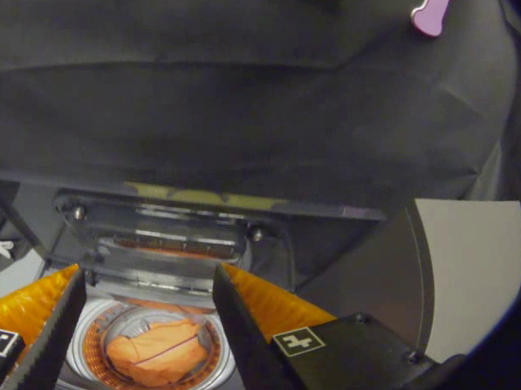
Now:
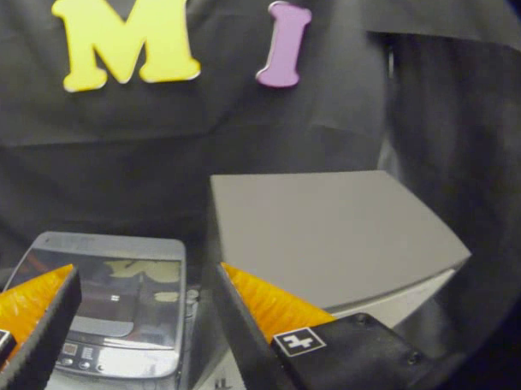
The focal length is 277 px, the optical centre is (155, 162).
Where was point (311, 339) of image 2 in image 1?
on the gripper
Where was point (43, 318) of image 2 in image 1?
on the gripper
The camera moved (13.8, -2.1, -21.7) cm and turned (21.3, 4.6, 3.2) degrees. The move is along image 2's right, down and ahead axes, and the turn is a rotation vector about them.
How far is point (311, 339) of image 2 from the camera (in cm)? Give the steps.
Match in image 1: it moves with the camera, so can't triangulate
Depth ≈ 6.2 cm
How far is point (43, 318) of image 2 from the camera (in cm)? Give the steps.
Match in image 1: it moves with the camera, so can't triangulate
Depth ≈ 9.0 cm
